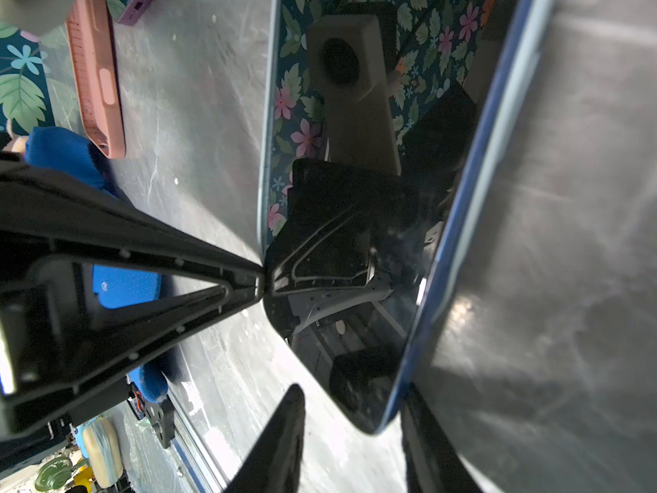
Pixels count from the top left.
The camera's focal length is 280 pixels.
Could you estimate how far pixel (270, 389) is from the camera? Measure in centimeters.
16.1 cm
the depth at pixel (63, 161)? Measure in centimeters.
25.7 cm
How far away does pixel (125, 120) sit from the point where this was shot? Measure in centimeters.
22.2 cm
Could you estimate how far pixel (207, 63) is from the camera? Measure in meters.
0.132 m
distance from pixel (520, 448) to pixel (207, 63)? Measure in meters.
0.180 m
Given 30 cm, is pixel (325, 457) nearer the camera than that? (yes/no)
yes
